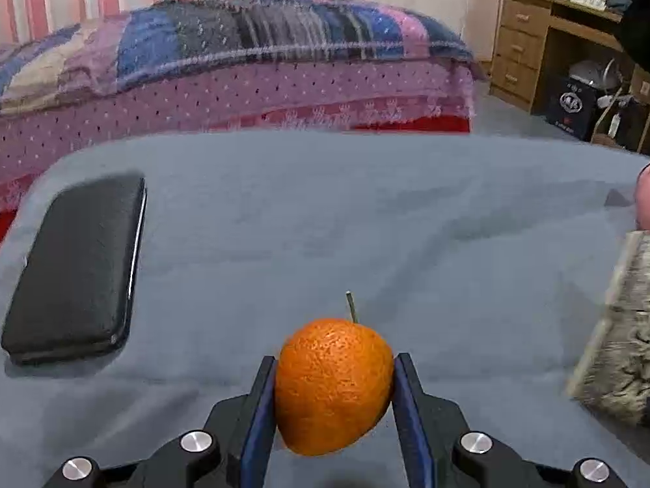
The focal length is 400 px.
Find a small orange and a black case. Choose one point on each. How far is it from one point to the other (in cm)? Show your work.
Small orange: at (332, 367), depth ≈ 10.1 cm
Black case: at (72, 299), depth ≈ 18.4 cm
Offset across the image ≈ 14.2 cm
Depth offset = 18.4 - 10.1 = 8.3 cm
Distance = √(offset across the image² + depth offset²) = √(14.2² + 8.3²) = 16.4 cm
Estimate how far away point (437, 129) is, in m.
1.204
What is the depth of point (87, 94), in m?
0.744
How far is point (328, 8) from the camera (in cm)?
101.1
